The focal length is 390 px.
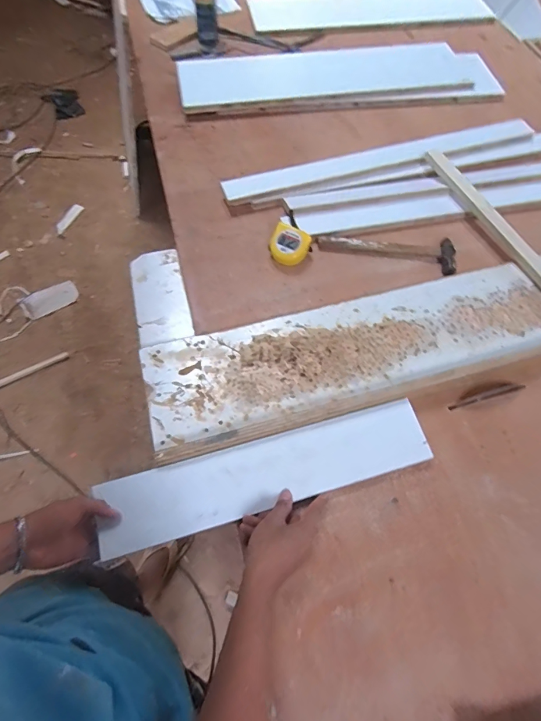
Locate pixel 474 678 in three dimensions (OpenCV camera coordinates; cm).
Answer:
(26.1, 40.6, 50.4)

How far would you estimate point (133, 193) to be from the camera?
1.977 m

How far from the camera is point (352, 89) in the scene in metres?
1.104

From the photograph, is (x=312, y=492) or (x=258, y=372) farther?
(x=258, y=372)

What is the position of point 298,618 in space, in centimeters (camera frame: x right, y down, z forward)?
(3.8, 34.6, 52.7)

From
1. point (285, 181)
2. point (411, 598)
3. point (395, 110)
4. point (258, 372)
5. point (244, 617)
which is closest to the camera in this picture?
point (244, 617)

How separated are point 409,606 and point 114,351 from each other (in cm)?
142.6

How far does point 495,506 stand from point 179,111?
114.1 cm

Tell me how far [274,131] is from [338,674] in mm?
1149

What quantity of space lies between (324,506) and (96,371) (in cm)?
128.2

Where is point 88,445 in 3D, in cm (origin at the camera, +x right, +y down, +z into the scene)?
(-65.5, 30.4, 141.6)

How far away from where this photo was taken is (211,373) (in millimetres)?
677

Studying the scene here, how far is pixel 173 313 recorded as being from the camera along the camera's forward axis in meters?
0.755

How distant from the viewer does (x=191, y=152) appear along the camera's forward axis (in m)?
0.965

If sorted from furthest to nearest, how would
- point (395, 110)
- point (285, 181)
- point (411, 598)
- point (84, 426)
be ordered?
point (84, 426) → point (395, 110) → point (285, 181) → point (411, 598)

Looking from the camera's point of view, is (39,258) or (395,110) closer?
(395,110)

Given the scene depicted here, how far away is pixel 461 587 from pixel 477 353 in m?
0.380

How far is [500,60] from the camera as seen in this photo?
1163 millimetres

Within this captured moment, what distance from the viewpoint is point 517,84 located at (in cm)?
113.1

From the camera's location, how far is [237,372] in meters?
0.680

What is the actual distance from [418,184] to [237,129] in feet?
1.619

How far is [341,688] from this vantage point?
495 mm

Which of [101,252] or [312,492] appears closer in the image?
[312,492]
